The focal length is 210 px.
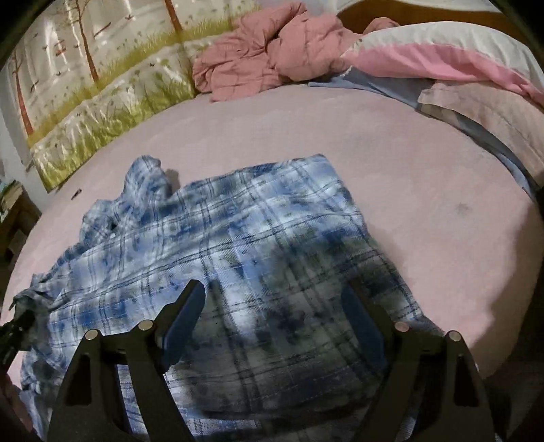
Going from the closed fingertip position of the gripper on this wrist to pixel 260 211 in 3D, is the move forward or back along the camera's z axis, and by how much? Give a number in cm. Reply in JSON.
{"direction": "forward", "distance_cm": 6.1}

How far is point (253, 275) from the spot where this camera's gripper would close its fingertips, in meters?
0.021

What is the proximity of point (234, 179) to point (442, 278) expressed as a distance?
0.242 meters

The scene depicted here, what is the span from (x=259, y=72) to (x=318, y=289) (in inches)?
29.90

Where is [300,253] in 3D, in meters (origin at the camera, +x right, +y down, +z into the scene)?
(0.021, 0.019, 0.149)

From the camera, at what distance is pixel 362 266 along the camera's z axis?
130 mm

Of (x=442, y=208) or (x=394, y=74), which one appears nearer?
(x=442, y=208)

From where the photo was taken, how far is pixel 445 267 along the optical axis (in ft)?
0.391

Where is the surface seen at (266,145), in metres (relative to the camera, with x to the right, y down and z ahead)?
(-0.007, -0.127, 0.308)

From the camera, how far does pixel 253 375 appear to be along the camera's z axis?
101 millimetres

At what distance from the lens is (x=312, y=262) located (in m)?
0.142

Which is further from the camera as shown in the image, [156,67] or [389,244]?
[156,67]

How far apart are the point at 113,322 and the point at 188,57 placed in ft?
3.718

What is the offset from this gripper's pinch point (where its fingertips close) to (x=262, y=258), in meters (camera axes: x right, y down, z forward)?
(-0.008, -0.013, 0.023)

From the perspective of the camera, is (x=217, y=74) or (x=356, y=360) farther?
(x=217, y=74)

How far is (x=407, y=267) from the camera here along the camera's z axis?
0.132 meters

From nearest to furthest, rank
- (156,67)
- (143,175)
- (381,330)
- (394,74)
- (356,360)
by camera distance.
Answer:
(381,330) → (356,360) → (143,175) → (394,74) → (156,67)

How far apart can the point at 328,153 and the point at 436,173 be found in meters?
0.146

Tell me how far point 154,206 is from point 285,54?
0.603m

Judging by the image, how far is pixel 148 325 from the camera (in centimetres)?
7.0

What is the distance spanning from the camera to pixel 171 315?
0.078m

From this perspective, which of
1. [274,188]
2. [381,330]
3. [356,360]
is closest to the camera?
[381,330]

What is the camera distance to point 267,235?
167 mm

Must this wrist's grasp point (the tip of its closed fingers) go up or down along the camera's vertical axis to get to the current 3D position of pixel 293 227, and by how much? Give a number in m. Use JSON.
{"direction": "up", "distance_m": 0.036}

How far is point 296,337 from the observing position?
0.374 feet

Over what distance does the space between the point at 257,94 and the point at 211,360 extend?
28.10 inches

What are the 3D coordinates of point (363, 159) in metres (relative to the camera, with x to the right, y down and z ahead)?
(0.114, -0.084, 0.233)
